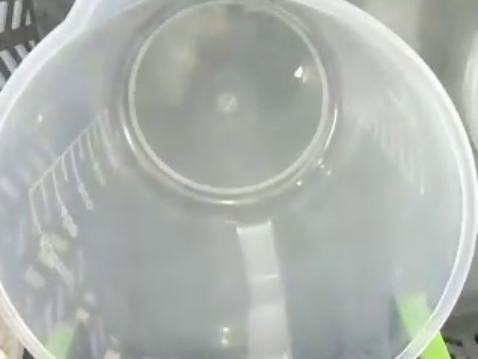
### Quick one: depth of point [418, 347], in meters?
0.102 meters

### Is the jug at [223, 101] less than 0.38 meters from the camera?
yep

